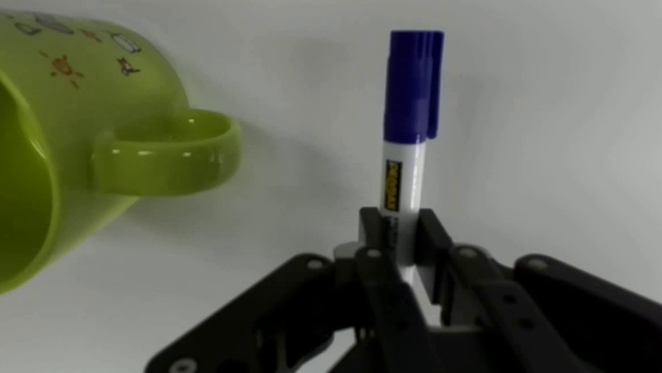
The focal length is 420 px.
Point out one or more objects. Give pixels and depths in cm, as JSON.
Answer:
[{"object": "marker", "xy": [403, 151], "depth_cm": 14.8}]

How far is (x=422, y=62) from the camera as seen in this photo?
0.453ft

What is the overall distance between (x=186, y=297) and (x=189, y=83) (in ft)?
0.388

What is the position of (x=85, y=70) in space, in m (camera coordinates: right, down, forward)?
(-0.076, -0.036, 0.128)

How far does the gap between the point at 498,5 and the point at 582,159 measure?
8.0cm

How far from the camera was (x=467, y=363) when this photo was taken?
87 millimetres

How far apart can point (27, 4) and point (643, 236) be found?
0.306 metres

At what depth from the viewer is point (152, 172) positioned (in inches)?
4.80

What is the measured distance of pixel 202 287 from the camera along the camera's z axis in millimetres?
229

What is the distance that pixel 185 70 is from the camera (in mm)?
190

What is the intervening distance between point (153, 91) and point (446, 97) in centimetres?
12.4

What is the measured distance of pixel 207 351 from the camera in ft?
0.286

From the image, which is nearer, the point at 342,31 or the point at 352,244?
the point at 352,244

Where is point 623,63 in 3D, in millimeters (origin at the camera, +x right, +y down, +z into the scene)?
(124, -52, 179)

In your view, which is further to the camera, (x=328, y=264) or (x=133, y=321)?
(x=133, y=321)

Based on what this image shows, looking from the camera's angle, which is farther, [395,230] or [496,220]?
[496,220]

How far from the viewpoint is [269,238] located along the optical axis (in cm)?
21.6

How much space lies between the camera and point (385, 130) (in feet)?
0.492
